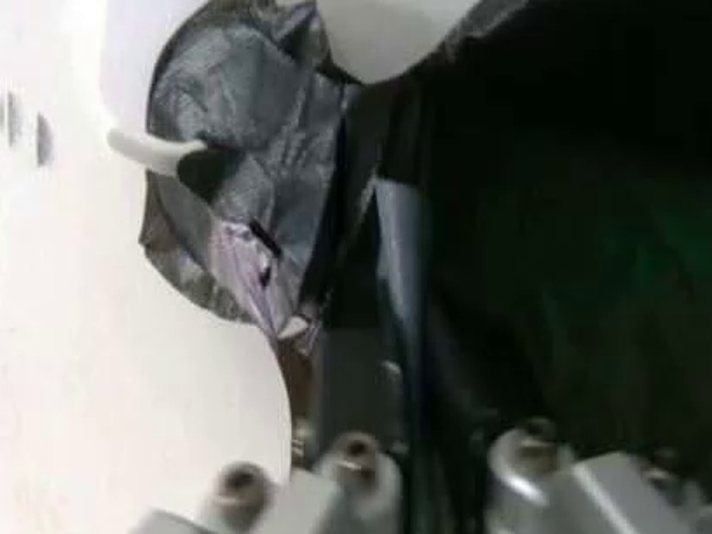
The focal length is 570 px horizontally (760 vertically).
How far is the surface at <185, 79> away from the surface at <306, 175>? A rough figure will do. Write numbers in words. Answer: four centimetres
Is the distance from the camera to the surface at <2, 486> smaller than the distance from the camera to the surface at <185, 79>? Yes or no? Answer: no
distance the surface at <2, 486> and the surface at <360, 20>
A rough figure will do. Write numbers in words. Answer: twenty-five centimetres
